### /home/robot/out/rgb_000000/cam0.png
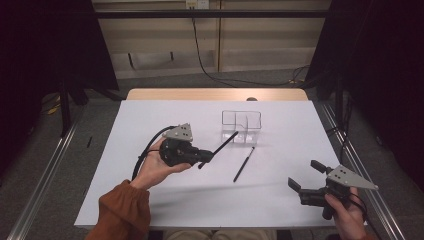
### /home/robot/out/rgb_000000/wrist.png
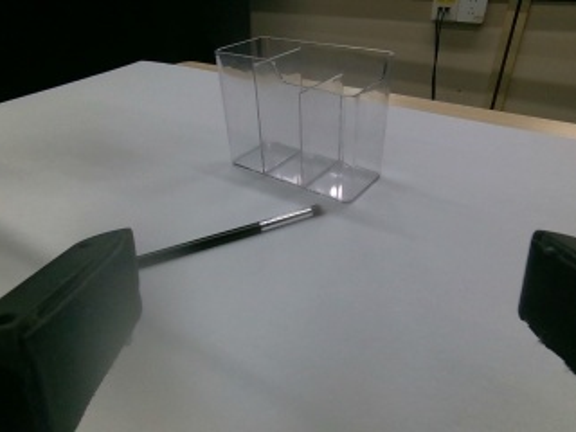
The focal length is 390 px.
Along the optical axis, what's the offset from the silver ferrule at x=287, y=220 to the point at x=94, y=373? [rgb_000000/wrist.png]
-21.2 cm
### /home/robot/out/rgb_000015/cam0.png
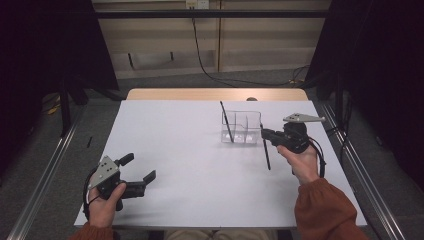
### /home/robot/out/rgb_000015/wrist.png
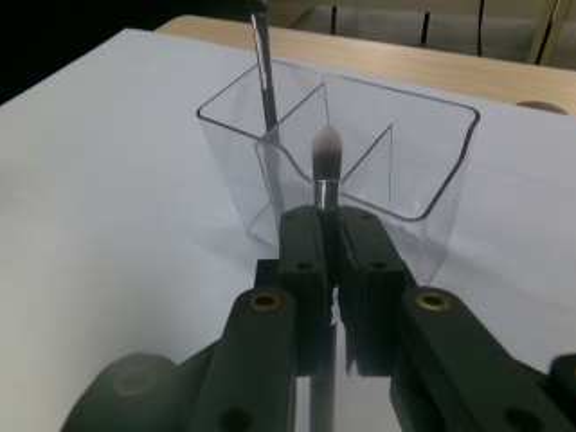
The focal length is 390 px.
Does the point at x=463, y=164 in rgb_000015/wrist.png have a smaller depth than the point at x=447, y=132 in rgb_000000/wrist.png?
Yes
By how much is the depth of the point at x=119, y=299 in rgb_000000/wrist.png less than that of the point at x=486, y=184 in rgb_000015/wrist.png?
19.0 cm
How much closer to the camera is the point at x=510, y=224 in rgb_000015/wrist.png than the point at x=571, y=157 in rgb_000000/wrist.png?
10.0 cm
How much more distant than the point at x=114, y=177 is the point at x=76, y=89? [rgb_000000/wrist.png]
22.5 cm
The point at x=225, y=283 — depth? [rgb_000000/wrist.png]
23.7 cm
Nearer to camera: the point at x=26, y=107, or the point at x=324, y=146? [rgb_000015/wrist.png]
The point at x=324, y=146
